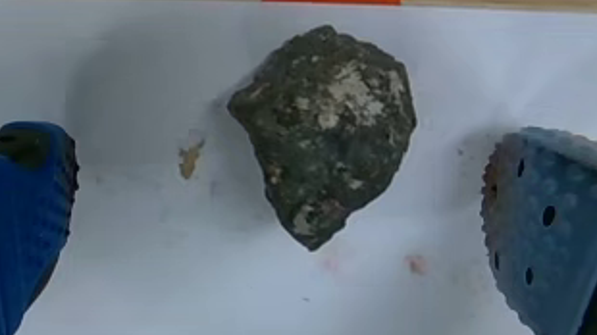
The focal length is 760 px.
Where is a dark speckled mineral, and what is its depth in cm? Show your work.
Position in the image: (324, 112)
Edge pixels: (264, 178), (398, 59)
Span in pixels = sqrt((398 - 264)**2 + (178 - 59)**2) = 179 px
Actual span ~ 2.5 cm
Distance from the camera = focal length * actual span / span in pixels = 760 * 2.5 / 179 = 10.6 cm
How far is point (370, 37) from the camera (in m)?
0.114
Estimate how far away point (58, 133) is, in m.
0.117
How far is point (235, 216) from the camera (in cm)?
12.8
